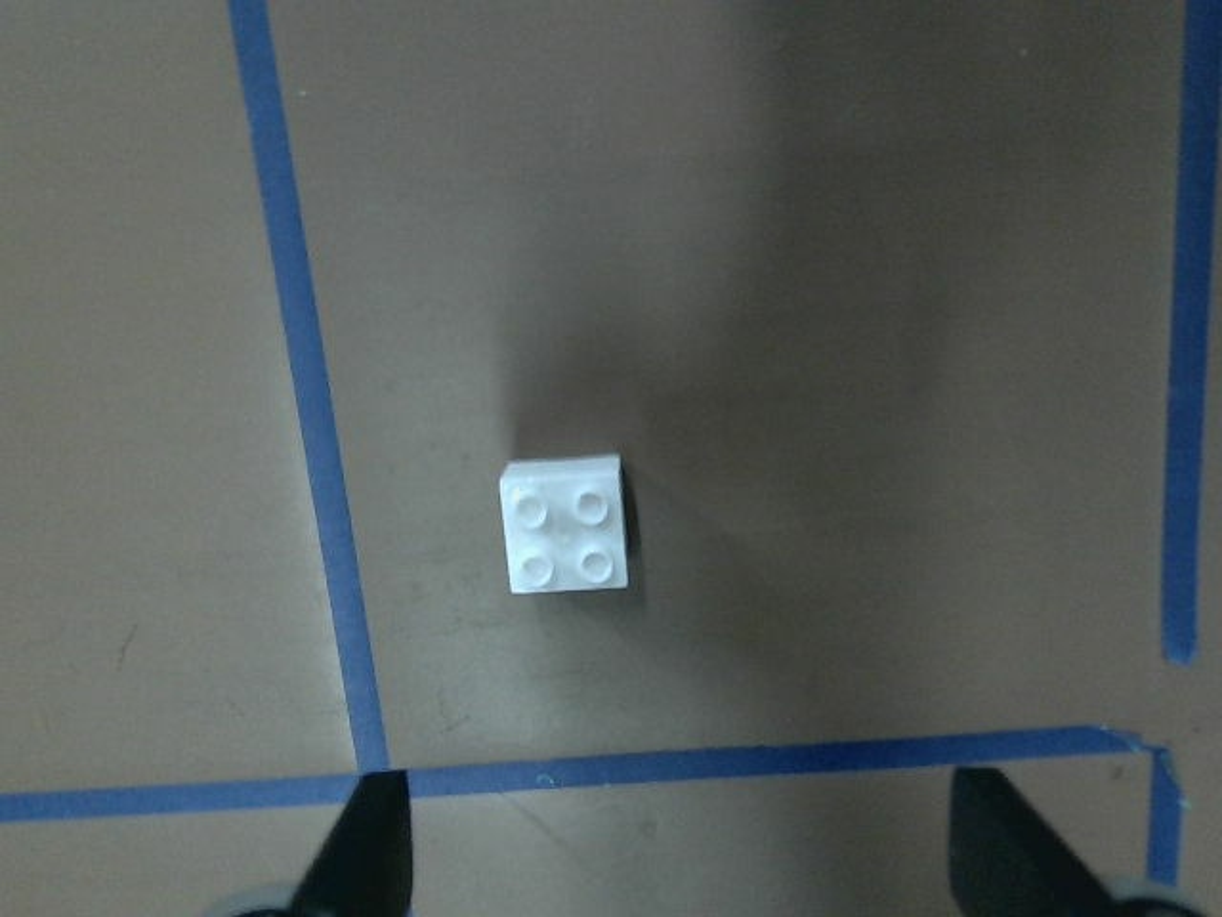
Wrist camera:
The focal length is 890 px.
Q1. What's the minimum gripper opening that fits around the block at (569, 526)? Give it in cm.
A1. Approx. 3.2 centimetres.

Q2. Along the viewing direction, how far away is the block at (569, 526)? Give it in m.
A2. Approx. 0.234 metres.

